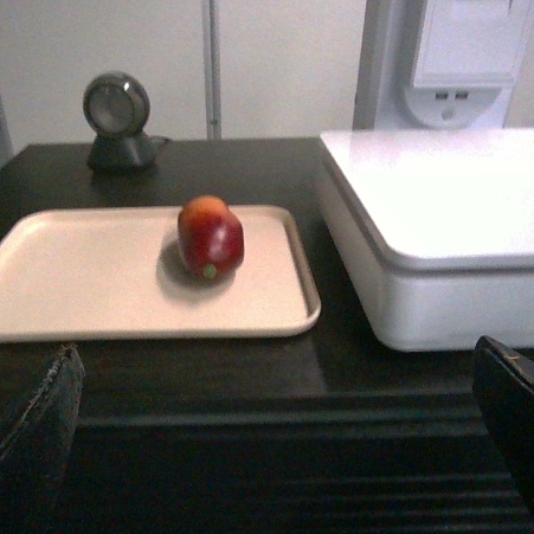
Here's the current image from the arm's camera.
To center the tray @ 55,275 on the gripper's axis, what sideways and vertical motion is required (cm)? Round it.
The in-plane displacement from the gripper axis to the tray @ 55,275 amounts to 17 centimeters left and 17 centimeters down.
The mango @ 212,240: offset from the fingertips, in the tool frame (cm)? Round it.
It's 2 centimeters left, 12 centimeters down and 28 centimeters forward.
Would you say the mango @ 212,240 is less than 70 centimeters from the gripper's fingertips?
yep
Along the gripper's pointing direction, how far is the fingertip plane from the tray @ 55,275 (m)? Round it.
Around 0.30 meters forward.
